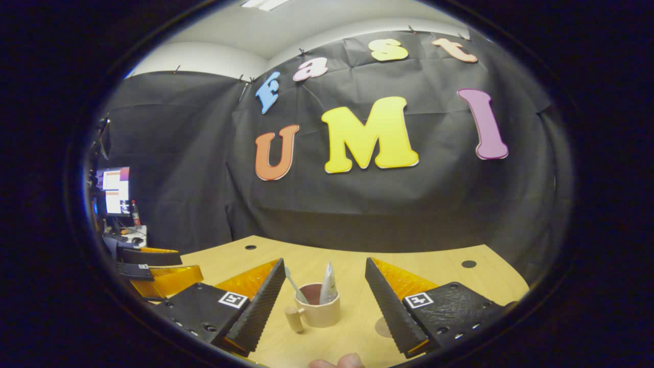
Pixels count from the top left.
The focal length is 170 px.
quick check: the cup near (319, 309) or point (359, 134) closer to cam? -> Of the cup near (319, 309) and point (359, 134), the camera is closer to the cup near (319, 309).
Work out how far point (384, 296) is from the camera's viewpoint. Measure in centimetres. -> The depth of point (384, 296) is 8.5cm.
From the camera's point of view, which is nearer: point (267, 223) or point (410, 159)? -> Between point (267, 223) and point (410, 159), the lens is nearest to point (410, 159).
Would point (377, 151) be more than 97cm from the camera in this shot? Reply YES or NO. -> NO
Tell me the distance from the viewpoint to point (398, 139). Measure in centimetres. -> Relative to the camera, point (398, 139) sits at a depth of 50.5cm.
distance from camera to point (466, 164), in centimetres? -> Point (466, 164) is at a depth of 37.2cm.
